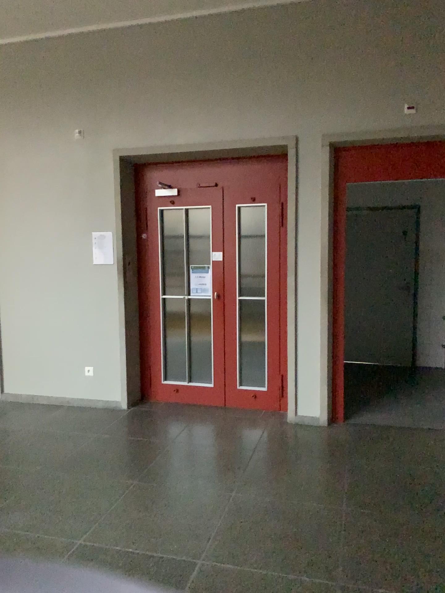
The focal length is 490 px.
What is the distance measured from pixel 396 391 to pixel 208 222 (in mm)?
2555

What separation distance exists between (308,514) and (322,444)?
3.37 feet

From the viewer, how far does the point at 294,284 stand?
422 cm

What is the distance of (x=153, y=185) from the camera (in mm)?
4742

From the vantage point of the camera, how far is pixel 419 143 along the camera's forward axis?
3947 mm

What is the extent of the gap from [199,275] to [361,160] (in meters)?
1.81

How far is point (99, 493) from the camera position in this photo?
3.07 m

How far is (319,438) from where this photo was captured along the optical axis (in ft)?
12.9

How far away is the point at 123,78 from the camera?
4.52 metres

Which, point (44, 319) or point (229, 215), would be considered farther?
point (44, 319)

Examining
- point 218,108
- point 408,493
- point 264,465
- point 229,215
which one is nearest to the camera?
point 408,493

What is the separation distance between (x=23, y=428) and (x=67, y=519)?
1.62 m

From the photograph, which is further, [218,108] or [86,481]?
[218,108]

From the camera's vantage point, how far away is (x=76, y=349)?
16.0 ft

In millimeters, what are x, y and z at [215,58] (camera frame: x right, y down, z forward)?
(-52, -2014, 4262)

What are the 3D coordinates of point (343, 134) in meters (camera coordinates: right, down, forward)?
(0.99, -1.27, 4.02)

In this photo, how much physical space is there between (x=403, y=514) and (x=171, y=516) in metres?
1.33

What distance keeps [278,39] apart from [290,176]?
1136 millimetres

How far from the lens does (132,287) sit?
187 inches

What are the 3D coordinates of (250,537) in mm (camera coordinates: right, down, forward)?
(153, 1314, 2607)

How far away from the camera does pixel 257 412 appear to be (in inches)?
180

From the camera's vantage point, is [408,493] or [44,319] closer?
[408,493]

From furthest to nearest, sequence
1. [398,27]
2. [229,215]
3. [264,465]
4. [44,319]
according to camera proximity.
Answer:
[44,319] → [229,215] → [398,27] → [264,465]
